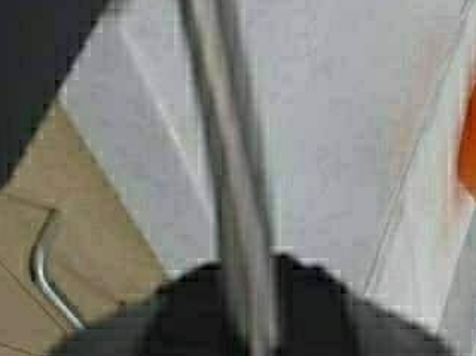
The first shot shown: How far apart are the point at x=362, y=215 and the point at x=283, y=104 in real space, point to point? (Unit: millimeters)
163 mm.

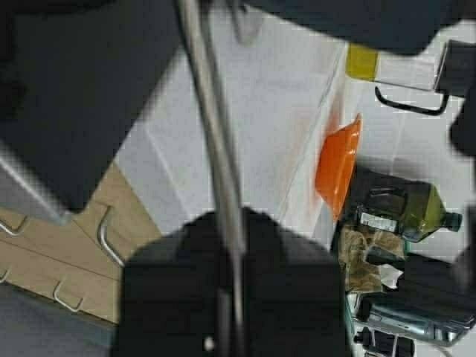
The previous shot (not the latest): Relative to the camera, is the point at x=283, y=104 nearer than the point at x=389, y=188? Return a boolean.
True

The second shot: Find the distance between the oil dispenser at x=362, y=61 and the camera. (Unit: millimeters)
740 mm.

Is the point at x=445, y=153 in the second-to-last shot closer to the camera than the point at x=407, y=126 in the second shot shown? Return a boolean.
True

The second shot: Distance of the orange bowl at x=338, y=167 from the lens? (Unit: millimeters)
683 mm.

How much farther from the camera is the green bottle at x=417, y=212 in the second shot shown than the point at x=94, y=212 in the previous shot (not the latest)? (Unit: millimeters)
621 mm.

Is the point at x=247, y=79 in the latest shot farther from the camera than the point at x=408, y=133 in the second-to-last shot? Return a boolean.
False

